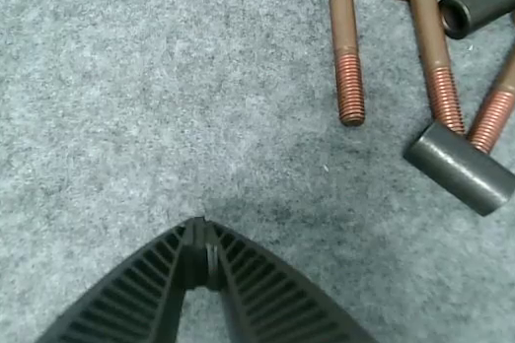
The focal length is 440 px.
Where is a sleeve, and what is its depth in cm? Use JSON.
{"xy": [460, 167], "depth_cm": 15.2}
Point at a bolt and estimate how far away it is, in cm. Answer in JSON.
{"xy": [340, 36], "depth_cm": 17.6}
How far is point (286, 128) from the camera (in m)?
0.174
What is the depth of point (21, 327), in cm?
15.2
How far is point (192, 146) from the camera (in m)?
0.173
